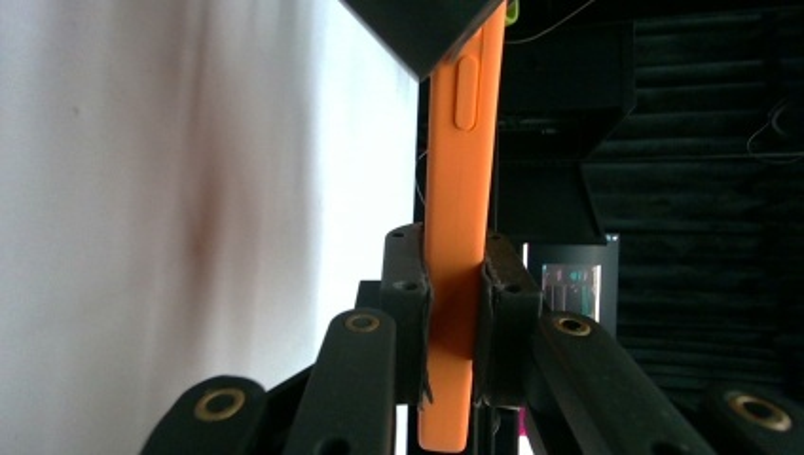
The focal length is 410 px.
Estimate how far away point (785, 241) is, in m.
1.74
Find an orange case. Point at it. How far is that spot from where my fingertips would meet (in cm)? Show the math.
Where the fingertips would meet: at (434, 251), depth ~ 11.2 cm
Orange case: at (465, 82), depth ~ 7.5 cm
Ahead = object depth - fingertip depth = 7.5 - 11.2 = -3.7 cm
Right of the fingertips ~ 0.3 cm
Down from the fingertips ~ -3.3 cm
Straight-line distance = sqrt(ahead**2 + right**2 + down**2) = sqrt((-3.7)**2 + 0.3**2 + (-3.3)**2) = 5.0 cm
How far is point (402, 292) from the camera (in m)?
0.07
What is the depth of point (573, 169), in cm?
125.0
